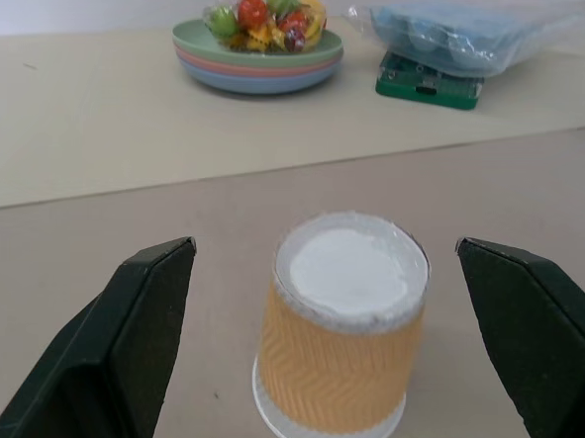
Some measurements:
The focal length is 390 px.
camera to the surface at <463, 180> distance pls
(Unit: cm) 30.5 centimetres
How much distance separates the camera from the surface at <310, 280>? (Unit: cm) 12.2 centimetres
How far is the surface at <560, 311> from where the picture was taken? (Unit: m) 0.065 metres
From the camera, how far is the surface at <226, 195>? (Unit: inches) 11.1 inches
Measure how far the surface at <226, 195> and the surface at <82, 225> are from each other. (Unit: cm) 9.7 centimetres
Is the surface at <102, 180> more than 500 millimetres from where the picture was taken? no
